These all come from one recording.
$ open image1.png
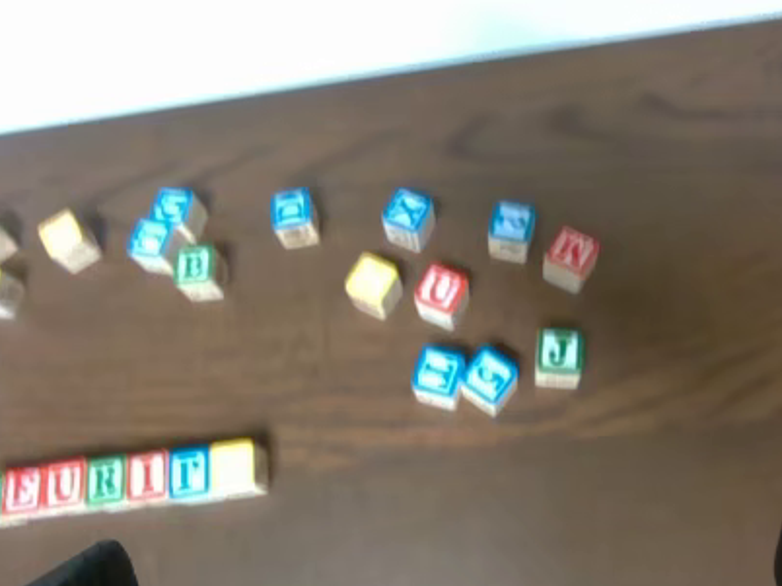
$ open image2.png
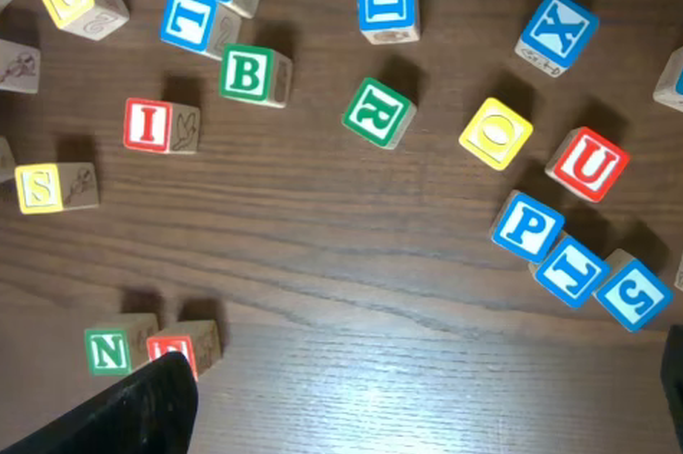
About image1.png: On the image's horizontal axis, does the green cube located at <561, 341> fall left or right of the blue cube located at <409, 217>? right
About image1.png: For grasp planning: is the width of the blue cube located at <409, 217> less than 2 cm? no
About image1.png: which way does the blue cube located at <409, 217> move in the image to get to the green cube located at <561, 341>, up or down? down
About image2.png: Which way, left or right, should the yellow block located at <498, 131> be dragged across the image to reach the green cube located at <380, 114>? left
